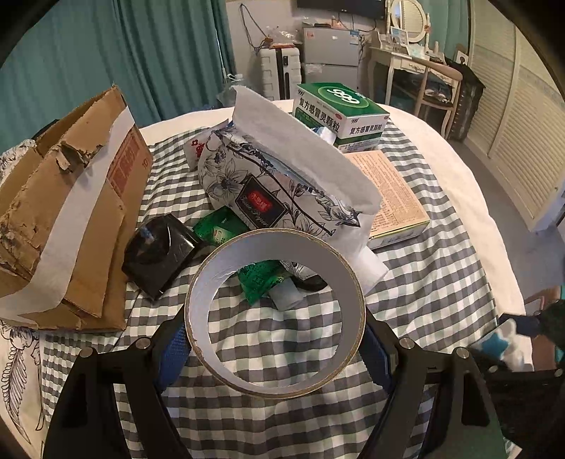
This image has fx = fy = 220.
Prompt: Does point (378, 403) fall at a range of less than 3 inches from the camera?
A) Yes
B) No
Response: B) No

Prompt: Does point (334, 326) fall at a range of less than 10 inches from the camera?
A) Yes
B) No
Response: A) Yes

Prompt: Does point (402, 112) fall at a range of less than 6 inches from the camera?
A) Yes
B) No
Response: B) No

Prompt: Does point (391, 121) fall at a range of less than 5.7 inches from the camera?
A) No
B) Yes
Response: A) No

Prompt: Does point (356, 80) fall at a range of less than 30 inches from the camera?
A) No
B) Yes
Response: A) No

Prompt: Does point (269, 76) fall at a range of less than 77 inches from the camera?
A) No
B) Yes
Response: B) Yes

